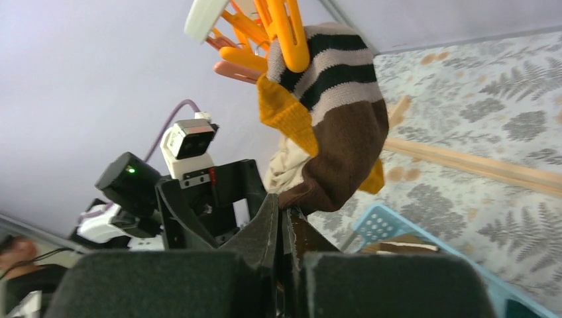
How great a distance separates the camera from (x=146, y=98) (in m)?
0.77

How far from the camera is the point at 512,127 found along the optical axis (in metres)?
0.48

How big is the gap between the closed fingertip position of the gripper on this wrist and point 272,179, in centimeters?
71.2

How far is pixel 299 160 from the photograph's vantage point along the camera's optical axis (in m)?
0.80

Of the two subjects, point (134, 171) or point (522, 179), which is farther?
point (522, 179)

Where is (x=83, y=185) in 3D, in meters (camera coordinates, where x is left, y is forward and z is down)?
(0.541, 0.768, 0.064)

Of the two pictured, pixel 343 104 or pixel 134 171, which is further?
pixel 134 171

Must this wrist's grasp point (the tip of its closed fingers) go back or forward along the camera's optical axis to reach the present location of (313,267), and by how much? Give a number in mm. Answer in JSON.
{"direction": "back", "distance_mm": 116}

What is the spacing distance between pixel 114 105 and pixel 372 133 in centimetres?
79.4

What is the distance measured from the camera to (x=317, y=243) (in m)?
0.08

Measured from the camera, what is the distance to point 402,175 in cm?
59.0

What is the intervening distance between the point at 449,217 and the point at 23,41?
0.96m

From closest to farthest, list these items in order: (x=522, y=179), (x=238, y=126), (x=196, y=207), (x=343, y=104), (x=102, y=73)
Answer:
(x=343, y=104)
(x=196, y=207)
(x=522, y=179)
(x=102, y=73)
(x=238, y=126)

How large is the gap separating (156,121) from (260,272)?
842mm

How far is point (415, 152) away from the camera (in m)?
0.57

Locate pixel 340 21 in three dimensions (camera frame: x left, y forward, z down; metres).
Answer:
(-0.184, 0.918, -0.454)

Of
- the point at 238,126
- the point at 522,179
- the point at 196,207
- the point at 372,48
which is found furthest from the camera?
the point at 372,48

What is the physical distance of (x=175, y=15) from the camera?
0.75m

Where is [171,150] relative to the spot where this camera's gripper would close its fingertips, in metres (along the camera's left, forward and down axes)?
(0.125, 0.171, -0.032)

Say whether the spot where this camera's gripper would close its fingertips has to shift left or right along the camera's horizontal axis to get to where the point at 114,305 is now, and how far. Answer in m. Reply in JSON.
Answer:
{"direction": "left", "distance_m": 0.017}

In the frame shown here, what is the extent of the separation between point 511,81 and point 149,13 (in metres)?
0.83

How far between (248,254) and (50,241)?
0.93 meters

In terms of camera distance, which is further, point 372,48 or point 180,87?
point 372,48

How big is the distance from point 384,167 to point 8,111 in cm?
88.5

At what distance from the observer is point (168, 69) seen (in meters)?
0.78

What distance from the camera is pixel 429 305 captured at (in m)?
0.03

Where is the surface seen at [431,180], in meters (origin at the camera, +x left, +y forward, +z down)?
(-0.277, 0.533, 0.034)
